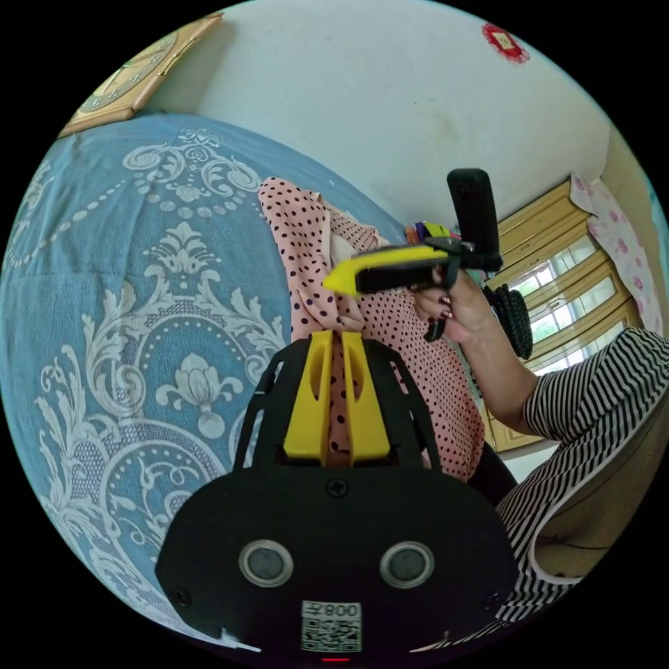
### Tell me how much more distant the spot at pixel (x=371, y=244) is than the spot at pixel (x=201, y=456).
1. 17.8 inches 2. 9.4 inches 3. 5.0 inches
1. 17.8 inches

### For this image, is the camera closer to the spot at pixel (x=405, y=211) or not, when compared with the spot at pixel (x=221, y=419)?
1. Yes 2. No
2. No

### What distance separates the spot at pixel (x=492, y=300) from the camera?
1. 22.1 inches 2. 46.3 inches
2. 46.3 inches

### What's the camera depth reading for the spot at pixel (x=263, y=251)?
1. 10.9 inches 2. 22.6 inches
1. 10.9 inches

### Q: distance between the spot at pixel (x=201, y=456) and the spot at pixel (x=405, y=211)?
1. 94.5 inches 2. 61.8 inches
2. 61.8 inches

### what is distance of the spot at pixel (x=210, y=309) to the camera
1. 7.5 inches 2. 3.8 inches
1. 7.5 inches

